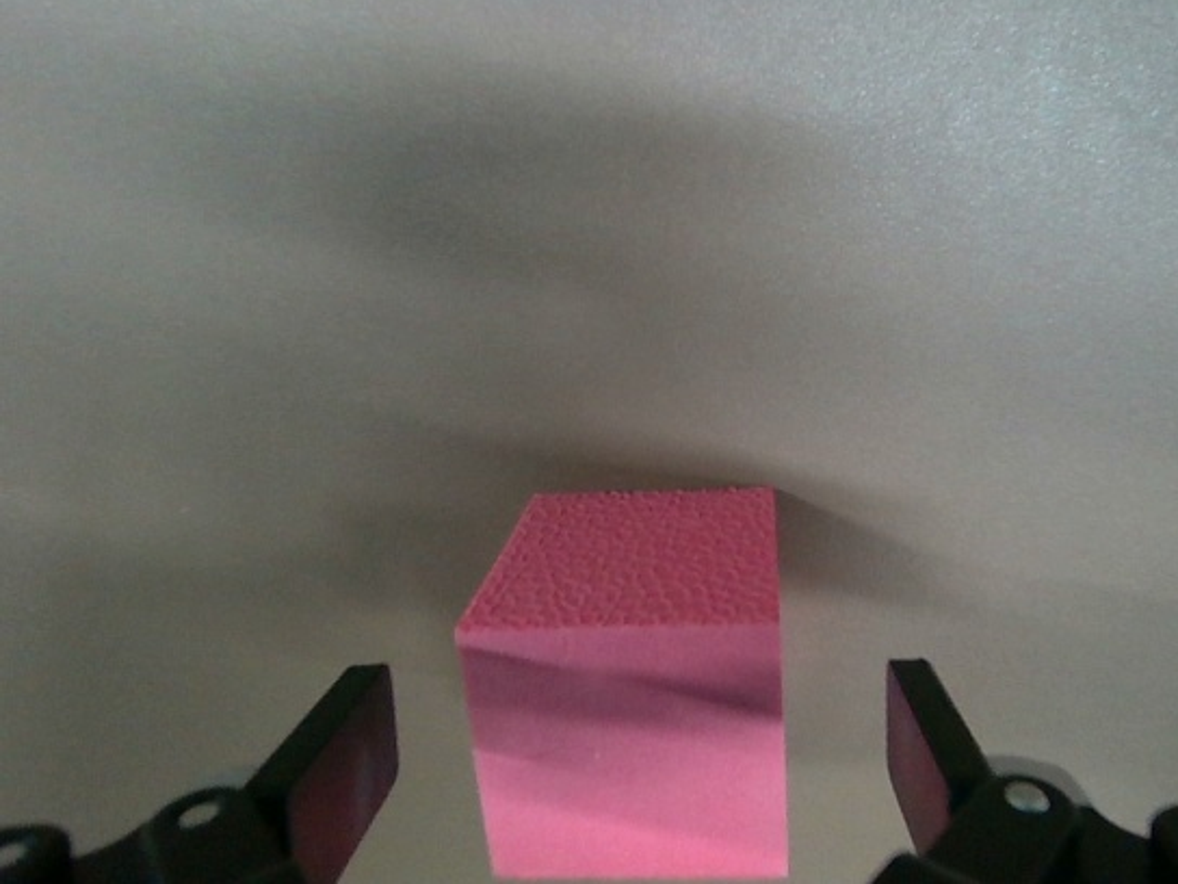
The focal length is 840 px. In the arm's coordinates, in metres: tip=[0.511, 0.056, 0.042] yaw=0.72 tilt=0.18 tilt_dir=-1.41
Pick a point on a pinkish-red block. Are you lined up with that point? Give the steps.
Pinkish-red block: at (618, 635)
Spot straight below the gripper: (642, 672)
Error right in the picture ≈ -0.002 m
Error up in the picture ≈ 0.016 m
Picture right, in the arm's axes = (cos(yaw), sin(yaw)) = (cos(0.72), sin(0.72)) = (0.752, 0.659)
Picture up, in the arm's axes = (-sin(yaw), cos(yaw)) = (-0.659, 0.752)
Move = error right × picture right + error up × picture up = -0.002 × (0.752, 0.659) + 0.016 × (-0.659, 0.752) = (-0.012, 0.011) m
New position = tip + move = (0.511, 0.056) + (-0.012, 0.011) = (0.499, 0.067) m
Distance to move = √((-0.012)² + 0.011²) = 0.016 m
Lined up (within 0.02 m)? 0.016 < 0.02, so yes
